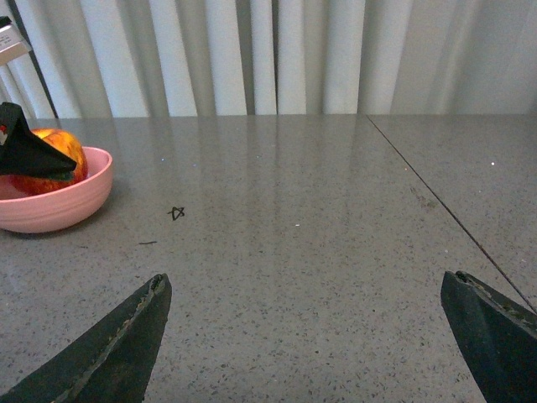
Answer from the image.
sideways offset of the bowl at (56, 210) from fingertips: 20.5 centimetres left
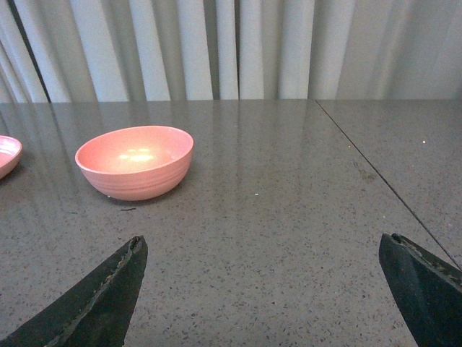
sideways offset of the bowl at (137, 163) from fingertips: 13.9 centimetres left
